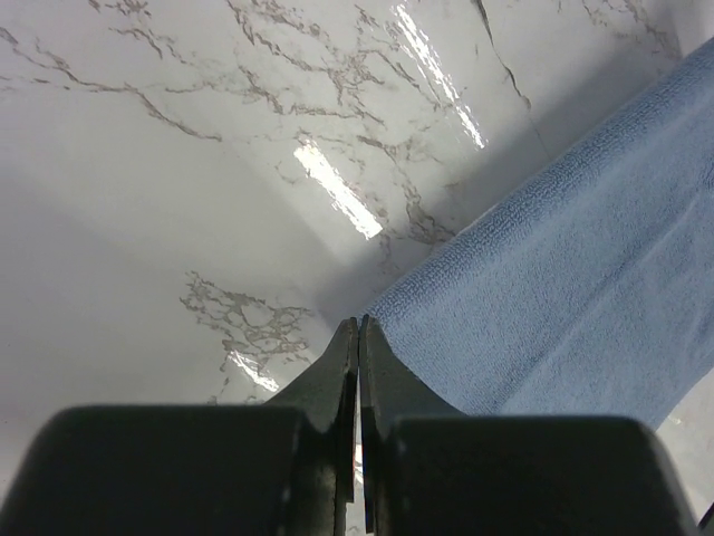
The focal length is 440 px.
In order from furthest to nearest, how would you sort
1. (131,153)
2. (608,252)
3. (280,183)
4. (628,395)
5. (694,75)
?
(628,395) > (608,252) > (694,75) > (280,183) > (131,153)

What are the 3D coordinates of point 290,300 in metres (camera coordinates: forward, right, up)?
(0.166, -0.028, -0.012)

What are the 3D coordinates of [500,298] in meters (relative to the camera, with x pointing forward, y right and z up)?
(0.200, 0.063, -0.013)

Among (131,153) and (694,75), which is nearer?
(131,153)

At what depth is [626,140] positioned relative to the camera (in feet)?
0.628

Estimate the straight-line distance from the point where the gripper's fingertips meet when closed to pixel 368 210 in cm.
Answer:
4.8

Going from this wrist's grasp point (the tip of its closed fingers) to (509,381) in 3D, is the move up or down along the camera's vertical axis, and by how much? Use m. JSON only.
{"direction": "down", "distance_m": 0.038}

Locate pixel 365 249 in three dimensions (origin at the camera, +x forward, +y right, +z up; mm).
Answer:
(175, 1, 8)

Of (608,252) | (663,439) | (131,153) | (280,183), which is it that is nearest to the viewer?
(131,153)

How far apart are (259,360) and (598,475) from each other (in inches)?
5.82

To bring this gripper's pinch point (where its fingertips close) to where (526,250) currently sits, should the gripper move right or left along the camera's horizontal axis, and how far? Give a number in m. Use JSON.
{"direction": "right", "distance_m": 0.075}

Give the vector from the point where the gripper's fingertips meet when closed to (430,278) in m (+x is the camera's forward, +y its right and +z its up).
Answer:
(0.020, 0.027, 0.015)

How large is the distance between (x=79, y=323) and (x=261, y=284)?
58 millimetres

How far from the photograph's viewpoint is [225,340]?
0.521ft

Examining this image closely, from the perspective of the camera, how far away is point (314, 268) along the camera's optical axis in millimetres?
168

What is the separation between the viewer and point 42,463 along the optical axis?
0.108 feet

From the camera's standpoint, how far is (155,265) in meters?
0.142

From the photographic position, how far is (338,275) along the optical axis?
17.3cm

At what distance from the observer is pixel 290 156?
0.503 ft

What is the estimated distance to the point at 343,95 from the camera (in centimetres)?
15.6

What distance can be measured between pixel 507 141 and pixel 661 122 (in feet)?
0.239

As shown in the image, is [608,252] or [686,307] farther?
[686,307]

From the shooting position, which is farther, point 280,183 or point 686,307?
point 686,307

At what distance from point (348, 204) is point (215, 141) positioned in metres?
0.052

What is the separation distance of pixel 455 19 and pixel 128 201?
0.449 ft

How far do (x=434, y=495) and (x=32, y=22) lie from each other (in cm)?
14.9

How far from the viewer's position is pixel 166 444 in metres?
0.033
